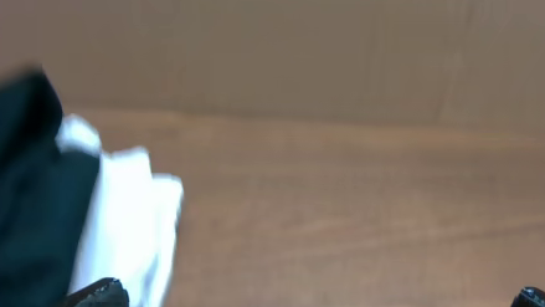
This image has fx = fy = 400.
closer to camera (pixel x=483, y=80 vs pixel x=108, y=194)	pixel x=108, y=194
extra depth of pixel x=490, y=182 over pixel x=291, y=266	16 cm
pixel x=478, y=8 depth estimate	58 cm
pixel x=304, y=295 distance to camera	35 cm
